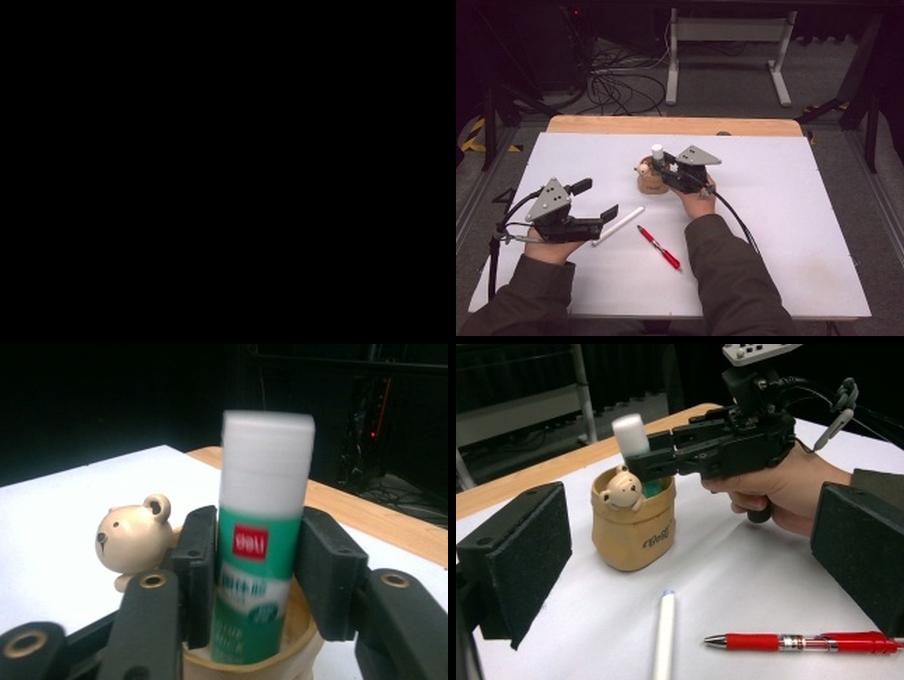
Between the spot at pixel (865, 505) and the bear-faced pen pot seen at (633, 523), what's the distance?
(A) 101 mm (B) 196 mm (C) 379 mm (D) 733 mm

B

Between the spot at pixel (603, 631) and the spot at pixel (651, 446), what's the distance?
(A) 56 mm (B) 163 mm (C) 96 mm (D) 33 mm

B

Between the spot at pixel (571, 403) and the spot at pixel (469, 595), what's the distance?
(A) 1969 mm (B) 1012 mm

A

Between the spot at pixel (882, 483) and the spot at pixel (469, 563), what's the distance?
(A) 277 mm (B) 138 mm

A

Depth estimate for the spot at pixel (469, 595), please.
(A) 62 mm (B) 260 mm (C) 127 mm (D) 30 mm

A

How far away does the spot at pixel (571, 403) sit from the point where this was shot?
(A) 1809 mm (B) 3845 mm (C) 851 mm

A

Find the depth of the bear-faced pen pot seen at (633, 523).
(A) 936 mm (B) 135 mm (C) 258 mm (D) 491 mm

C

Please report the distance between the lens and the spot at pixel (469, 563).
(A) 32 mm (B) 16 mm (C) 129 mm (D) 64 mm

D

